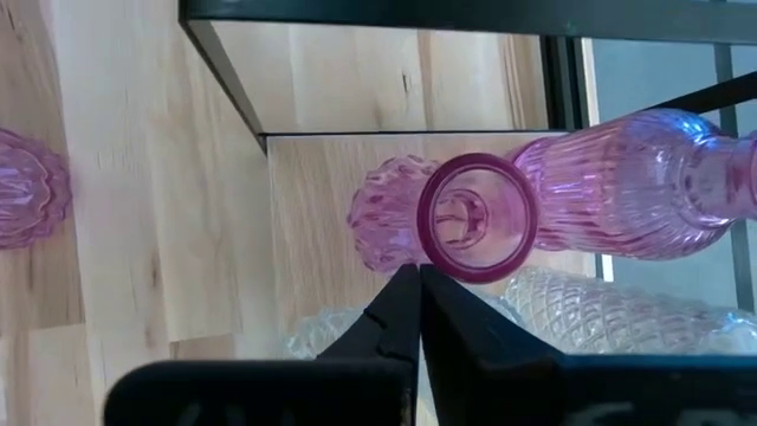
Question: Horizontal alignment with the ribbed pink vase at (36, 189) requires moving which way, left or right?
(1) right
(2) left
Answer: (2)

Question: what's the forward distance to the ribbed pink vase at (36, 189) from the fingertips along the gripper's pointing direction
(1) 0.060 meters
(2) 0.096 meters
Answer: (2)

